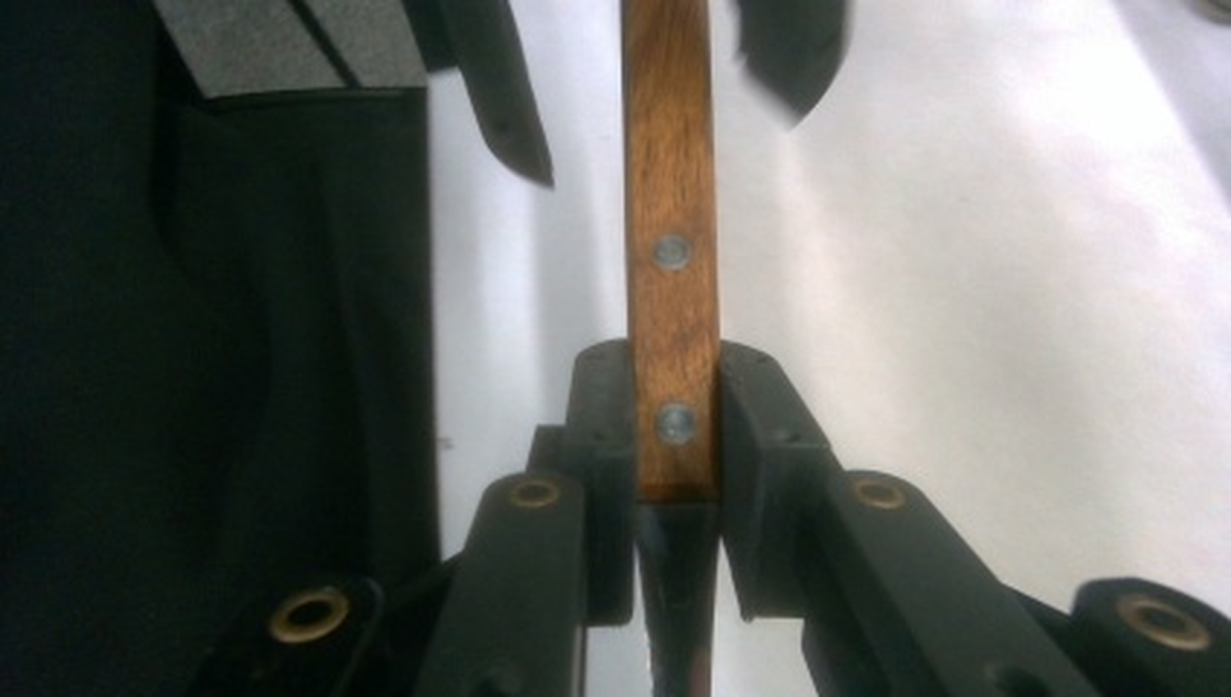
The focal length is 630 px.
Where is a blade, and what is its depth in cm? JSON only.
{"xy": [794, 30], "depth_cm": 9.1}
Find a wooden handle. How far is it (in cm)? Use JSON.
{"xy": [669, 114], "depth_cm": 8.6}
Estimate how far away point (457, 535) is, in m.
0.139
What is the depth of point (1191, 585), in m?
0.139
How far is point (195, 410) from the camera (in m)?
0.170
